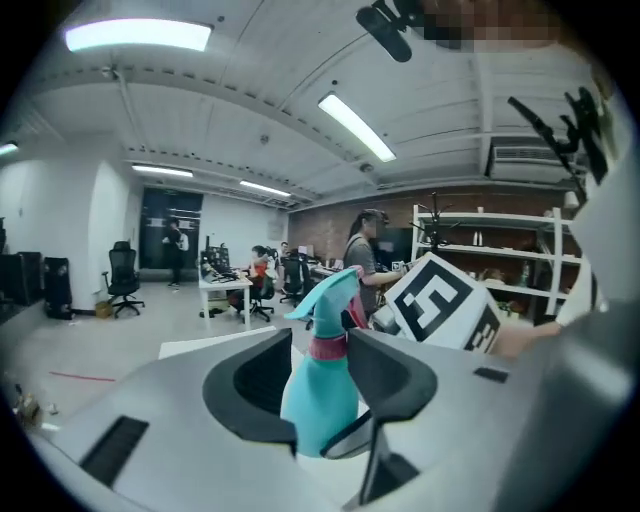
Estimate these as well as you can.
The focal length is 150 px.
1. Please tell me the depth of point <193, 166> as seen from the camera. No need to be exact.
2.3m.
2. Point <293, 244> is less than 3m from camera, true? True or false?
False.
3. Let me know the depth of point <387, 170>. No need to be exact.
2.6m.
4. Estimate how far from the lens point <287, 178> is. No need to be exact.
3.5m.
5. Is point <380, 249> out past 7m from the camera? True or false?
False.
